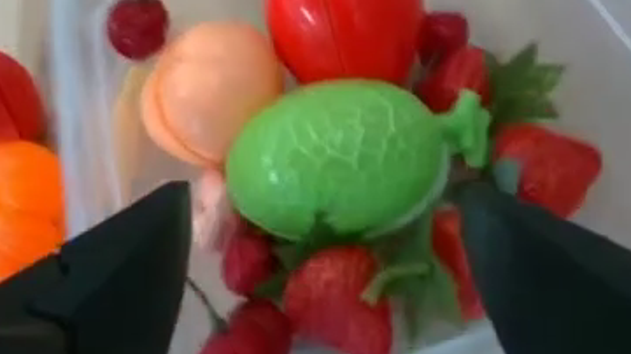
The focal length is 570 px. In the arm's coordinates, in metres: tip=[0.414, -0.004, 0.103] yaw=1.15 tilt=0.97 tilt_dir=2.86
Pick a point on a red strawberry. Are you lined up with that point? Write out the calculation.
Red strawberry: pixel (344, 321)
Spot straight below the gripper: (357, 295)
Offset right in the picture ≈ -0.004 m
Offset up in the picture ≈ -0.006 m
Picture right, in the arm's axes = (cos(yaw), sin(yaw)) = (cos(1.15), sin(1.15)) = (0.408, 0.913)
Picture up, in the arm's axes = (-sin(yaw), cos(yaw)) = (-0.913, 0.408)
Move = offset right × picture right + offset up × picture up = -0.004 × (0.408, 0.913) + (-0.006) × (-0.913, 0.408) = (0.004, -0.006) m
Target = tip + move = (0.414, -0.004) + (0.004, -0.006) = (0.418, -0.010) m
Length of the move = √(0.004² + (-0.006)²) = 0.007 m
Lined up (within 0.02 m)? 0.007 < 0.02, so yes
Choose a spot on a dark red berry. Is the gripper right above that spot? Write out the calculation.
Dark red berry: pixel (137, 16)
Spot straight below the gripper: (357, 295)
Offset right in the picture ≈ -0.067 m
Offset up in the picture ≈ 0.094 m
Picture right, in the arm's axes = (cos(yaw), sin(yaw)) = (cos(1.15), sin(1.15)) = (0.408, 0.913)
Picture up, in the arm's axes = (-sin(yaw), cos(yaw)) = (-0.913, 0.408)
Move = offset right × picture right + offset up × picture up = -0.067 × (0.408, 0.913) + 0.094 × (-0.913, 0.408) = (-0.113, -0.023) m
Target = tip + move = (0.414, -0.004) + (-0.113, -0.023) = (0.301, -0.027) m
Length of the move = √((-0.113)² + (-0.023)²) = 0.115 m
Lined up (within 0.02 m)? 0.115 ≥ 0.02, so no
